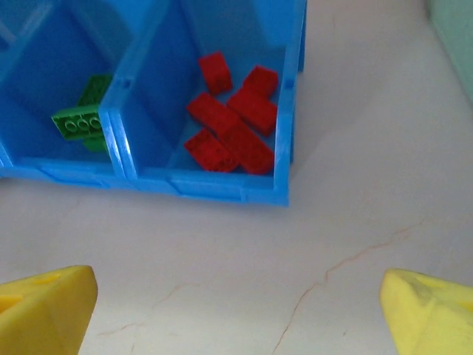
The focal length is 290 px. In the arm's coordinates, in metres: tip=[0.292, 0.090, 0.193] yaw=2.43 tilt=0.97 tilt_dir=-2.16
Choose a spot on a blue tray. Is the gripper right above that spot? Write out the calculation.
Blue tray: at (148, 42)
Going straight down, the gripper lands at: (272, 313)
Offset right in the picture ~ -0.099 m
Offset up in the picture ~ 0.227 m
Picture right, in the arm's axes = (cos(yaw), sin(yaw)) = (cos(2.43), sin(2.43)) = (-0.757, 0.653)
Picture up, in the arm's axes = (-sin(yaw), cos(yaw)) = (-0.653, -0.757)
Move = offset right * picture right + offset up * picture up = -0.099 * (-0.757, 0.653) + 0.227 * (-0.653, -0.757) = (-0.073, -0.236) m
Target = tip + move = (0.292, 0.090) + (-0.073, -0.236) = (0.219, -0.146) m
Length of the move = sqrt((-0.073)**2 + (-0.236)**2) = 0.247 m
Lined up (within 0.02 m)? 0.247 >= 0.02, so no
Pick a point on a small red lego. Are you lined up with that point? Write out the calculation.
Small red lego: at (256, 110)
Going straight down, the gripper lands at: (272, 313)
Offset right in the picture ~ -0.007 m
Offset up in the picture ~ 0.207 m
Picture right, in the arm's axes = (cos(yaw), sin(yaw)) = (cos(2.43), sin(2.43)) = (-0.757, 0.653)
Picture up, in the arm's axes = (-sin(yaw), cos(yaw)) = (-0.653, -0.757)
Move = offset right * picture right + offset up * picture up = -0.007 * (-0.757, 0.653) + 0.207 * (-0.653, -0.757) = (-0.130, -0.161) m
Target = tip + move = (0.292, 0.090) + (-0.130, -0.161) = (0.162, -0.071) m
Length of the move = sqrt((-0.130)**2 + (-0.161)**2) = 0.207 m
Lined up (within 0.02 m)? 0.207 >= 0.02, so no
